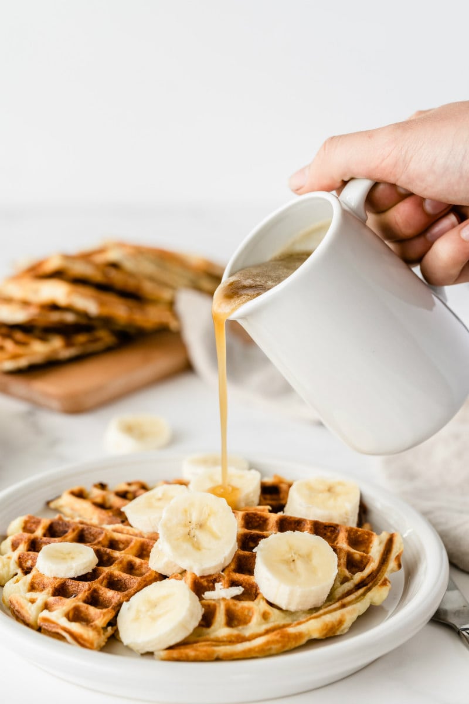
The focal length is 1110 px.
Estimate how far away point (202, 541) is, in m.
0.449
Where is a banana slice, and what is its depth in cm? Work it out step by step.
Pixel: (198, 532)
Opposite edges: (182, 496), (217, 571)
Apparent span = sqrt((217 - 182)**2 + (571 - 496)**2) = 83 px
Real span ~ 3.4 cm
Depth = focal length * real span / apparent span = 1110 * 3.4 / 83 = 45.5 cm
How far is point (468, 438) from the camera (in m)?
0.582
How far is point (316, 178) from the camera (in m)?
0.506
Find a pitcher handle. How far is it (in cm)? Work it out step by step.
Pixel: (357, 209)
Opposite edges: (347, 183), (446, 302)
Apparent span = sqrt((446 - 347)**2 + (302 - 183)**2) = 155 px
Real span ~ 6.5 cm
Depth = focal length * real span / apparent span = 1110 * 6.5 / 155 = 46.5 cm
